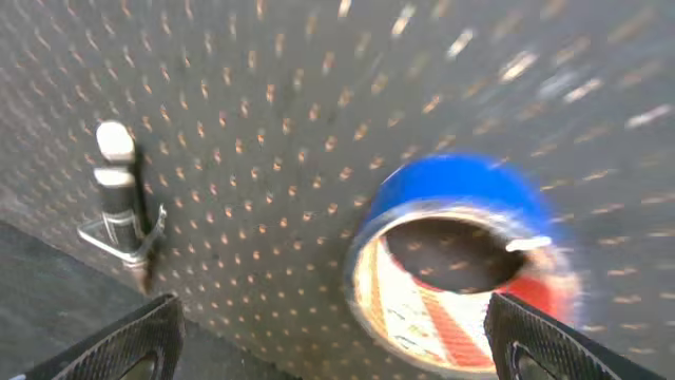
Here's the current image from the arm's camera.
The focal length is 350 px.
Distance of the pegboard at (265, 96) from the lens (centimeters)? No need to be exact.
About 18 centimeters

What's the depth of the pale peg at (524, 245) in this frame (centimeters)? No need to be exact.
About 13 centimeters

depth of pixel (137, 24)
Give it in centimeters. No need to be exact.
About 19 centimeters

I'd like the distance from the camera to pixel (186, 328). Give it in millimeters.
About 312 millimeters

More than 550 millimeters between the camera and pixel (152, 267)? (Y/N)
N

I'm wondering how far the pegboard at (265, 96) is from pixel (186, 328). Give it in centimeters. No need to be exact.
About 24 centimeters

